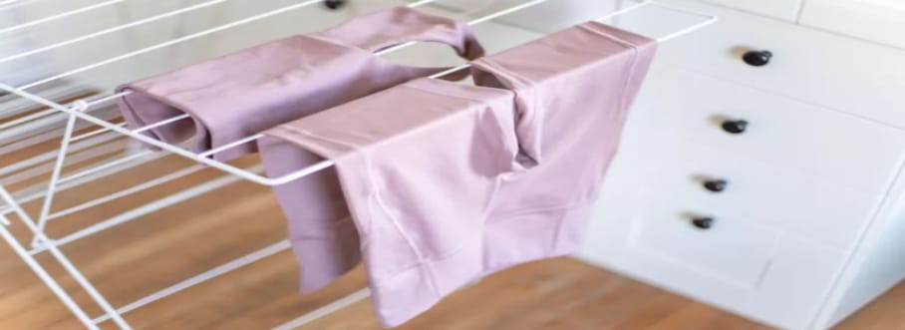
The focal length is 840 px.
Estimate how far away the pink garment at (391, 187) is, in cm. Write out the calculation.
Opposite edges: (510, 93), (384, 326)
Real span ~ 28.4 cm
Apparent span = sqrt((510 - 384)**2 + (326 - 93)**2) = 265 px
Depth = focal length * real span / apparent span = 840 * 28.4 / 265 = 90.0 cm
